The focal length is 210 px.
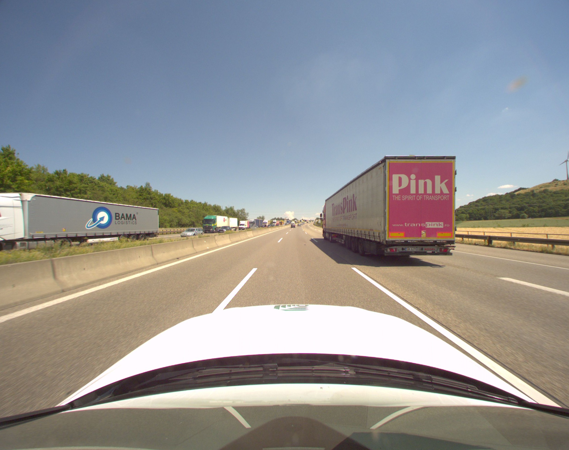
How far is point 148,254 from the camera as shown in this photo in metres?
8.37

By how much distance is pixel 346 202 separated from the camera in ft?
43.2

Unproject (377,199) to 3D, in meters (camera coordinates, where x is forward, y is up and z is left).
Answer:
(8.40, 0.96, -3.52)

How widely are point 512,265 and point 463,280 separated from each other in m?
3.86

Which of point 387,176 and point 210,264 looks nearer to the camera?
point 387,176

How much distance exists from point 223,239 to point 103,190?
165 ft

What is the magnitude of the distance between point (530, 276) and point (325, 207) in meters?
16.2

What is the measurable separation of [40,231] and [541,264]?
1104 inches

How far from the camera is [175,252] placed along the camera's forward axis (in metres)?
10.3

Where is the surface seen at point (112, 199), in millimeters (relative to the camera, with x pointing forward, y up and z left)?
(48701, 5445, 40277)

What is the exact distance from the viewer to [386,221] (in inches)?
300

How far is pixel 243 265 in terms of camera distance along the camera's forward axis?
817cm

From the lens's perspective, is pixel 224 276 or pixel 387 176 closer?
pixel 224 276

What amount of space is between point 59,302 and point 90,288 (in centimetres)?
95

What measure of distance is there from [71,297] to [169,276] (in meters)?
2.16

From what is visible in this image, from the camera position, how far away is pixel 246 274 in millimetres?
6755

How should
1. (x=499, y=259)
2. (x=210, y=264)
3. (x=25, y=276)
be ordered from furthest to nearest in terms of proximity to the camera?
1. (x=499, y=259)
2. (x=210, y=264)
3. (x=25, y=276)

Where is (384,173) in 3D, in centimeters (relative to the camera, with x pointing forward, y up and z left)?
(781, 183, -354)

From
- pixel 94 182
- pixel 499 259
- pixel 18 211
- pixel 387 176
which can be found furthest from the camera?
pixel 94 182

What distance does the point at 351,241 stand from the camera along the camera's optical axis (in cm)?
1263

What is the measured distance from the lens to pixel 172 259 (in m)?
9.64

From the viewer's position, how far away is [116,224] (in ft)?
70.8

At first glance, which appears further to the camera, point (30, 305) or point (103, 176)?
point (103, 176)
